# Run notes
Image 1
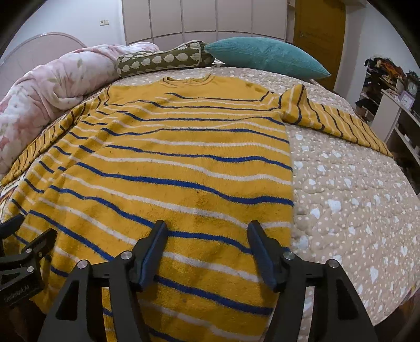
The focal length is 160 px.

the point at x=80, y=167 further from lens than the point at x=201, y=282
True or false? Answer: true
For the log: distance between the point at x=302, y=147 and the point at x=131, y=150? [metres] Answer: 0.215 meters
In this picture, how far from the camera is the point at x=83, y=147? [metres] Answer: 0.178 meters
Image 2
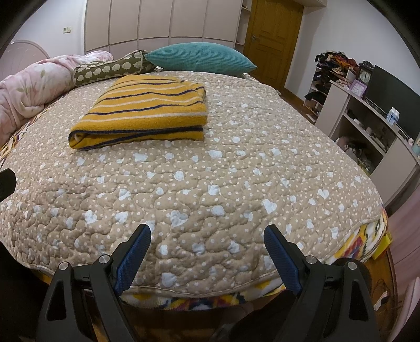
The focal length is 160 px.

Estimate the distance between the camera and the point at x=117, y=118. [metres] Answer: 0.181 meters
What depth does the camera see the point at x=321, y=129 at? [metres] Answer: 1.333 meters
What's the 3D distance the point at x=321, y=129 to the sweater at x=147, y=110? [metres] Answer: 1.790 meters
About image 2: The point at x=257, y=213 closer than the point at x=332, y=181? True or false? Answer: true
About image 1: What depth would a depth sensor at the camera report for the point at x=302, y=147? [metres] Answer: 0.182 meters
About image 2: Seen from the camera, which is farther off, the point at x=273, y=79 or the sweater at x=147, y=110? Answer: the point at x=273, y=79
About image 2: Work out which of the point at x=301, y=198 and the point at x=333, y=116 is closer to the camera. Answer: the point at x=301, y=198
